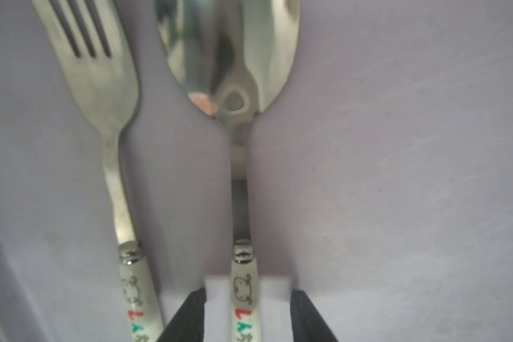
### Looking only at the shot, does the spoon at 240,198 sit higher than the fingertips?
Yes.

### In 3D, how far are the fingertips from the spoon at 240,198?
Something like 1.9 in.

